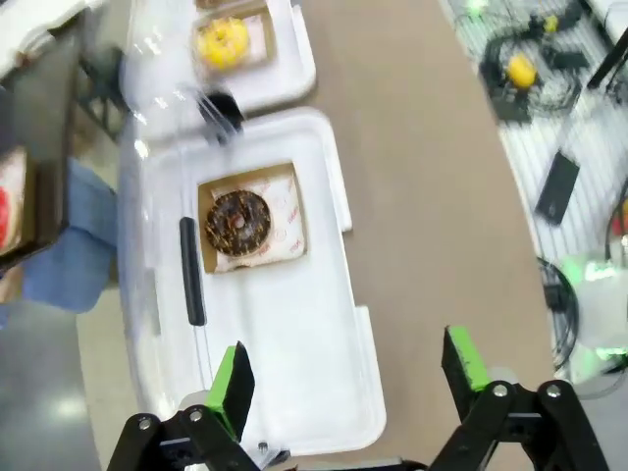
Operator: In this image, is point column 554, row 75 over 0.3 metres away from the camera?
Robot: Yes.
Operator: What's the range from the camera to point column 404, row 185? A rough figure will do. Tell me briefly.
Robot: The depth is 0.47 metres.
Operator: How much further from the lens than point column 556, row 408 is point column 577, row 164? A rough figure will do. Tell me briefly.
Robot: Roughly 0.48 metres.
